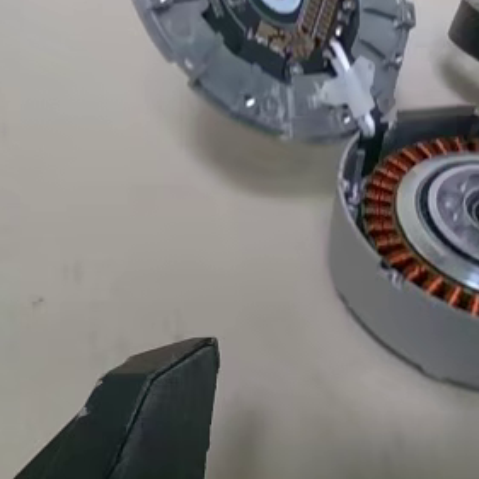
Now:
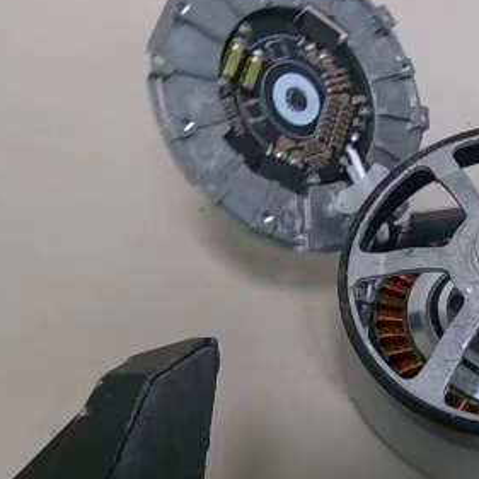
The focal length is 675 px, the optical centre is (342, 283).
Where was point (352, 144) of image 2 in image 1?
[336, 37]
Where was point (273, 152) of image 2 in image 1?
[254, 37]
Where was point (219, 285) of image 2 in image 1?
[199, 192]
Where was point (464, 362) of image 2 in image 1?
[456, 250]
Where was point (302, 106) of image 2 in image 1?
out of view
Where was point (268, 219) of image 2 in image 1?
[250, 102]
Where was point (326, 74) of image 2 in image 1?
out of view
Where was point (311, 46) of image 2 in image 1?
out of view
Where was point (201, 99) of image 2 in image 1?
out of view
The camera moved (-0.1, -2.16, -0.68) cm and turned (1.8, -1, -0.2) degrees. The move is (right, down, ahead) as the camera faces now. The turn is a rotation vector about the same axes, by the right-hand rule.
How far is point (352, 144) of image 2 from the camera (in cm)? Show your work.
Same point in image 1: (336, 37)
Lens distortion: small
With the camera's turn undone = (336, 37) rotated by (-1.8, 1, 0.2) degrees = (349, 61)
Parallax in y = 61 - 144 = -83 px
Pixels from centre = 61 - 283 = -222 px
Depth = (focal length × move down - pixels from centre × move ahead) / parallax = (675 × (-2.16) - (-222) × (-0.68)) / (-83) = (-1458 - 150.96) / (-83) = -1608.96 / (-83) = 19.4 cm
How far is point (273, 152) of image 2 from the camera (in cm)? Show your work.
Same point in image 1: (254, 37)
Lens distortion: small
With the camera's turn undone = (254, 37) rotated by (-1.8, 1, 0.2) degrees = (268, 61)
Parallax in y = 61 - 152 = -91 px
Pixels from centre = 61 - 283 = -222 px
Depth = (focal length × move down - pixels from centre × move ahead) / parallax = (675 × (-2.16) - (-222) × (-0.68)) / (-91) = (-1458 - 150.96) / (-91) = -1608.96 / (-91) = 17.7 cm
